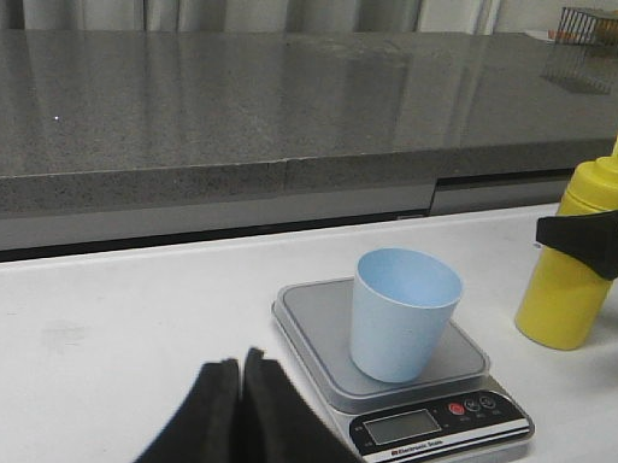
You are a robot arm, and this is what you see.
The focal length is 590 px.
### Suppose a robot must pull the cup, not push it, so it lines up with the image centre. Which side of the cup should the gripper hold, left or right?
left

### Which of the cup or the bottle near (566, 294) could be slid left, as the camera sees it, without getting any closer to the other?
the cup

